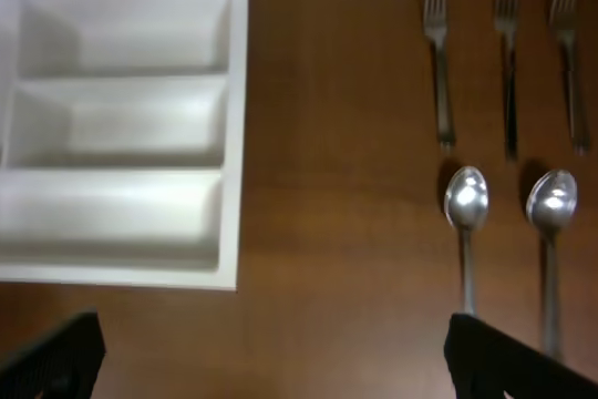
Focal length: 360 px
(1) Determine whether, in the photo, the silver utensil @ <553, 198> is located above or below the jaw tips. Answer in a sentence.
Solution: In the photo, the silver utensil @ <553, 198> is above the jaw tips.
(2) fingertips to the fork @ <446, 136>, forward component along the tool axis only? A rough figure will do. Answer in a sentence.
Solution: Projected onto the approach axis, the distance from the fingertips to the fork @ <446, 136> comes to 31 cm.
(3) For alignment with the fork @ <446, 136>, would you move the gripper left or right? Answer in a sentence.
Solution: For alignment with the fork @ <446, 136>, the direction of travel is right.
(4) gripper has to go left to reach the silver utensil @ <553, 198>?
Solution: Nope
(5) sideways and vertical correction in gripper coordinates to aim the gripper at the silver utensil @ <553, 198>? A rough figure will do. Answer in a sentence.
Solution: The in-plane displacement from the gripper axis to the silver utensil @ <553, 198> amounts to 28 cm right and 8 cm down.
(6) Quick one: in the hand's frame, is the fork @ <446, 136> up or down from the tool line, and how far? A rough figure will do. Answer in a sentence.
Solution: The gripper's vertical error to the fork @ <446, 136>, expressed in its own frame, is 3 cm down.
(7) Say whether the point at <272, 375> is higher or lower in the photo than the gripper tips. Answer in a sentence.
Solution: The point at <272, 375> is lower in the photo.
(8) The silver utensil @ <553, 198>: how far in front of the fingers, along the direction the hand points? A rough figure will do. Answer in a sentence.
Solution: Measured along the approach axis, the fingertips are short of the silver utensil @ <553, 198> by 25 cm.
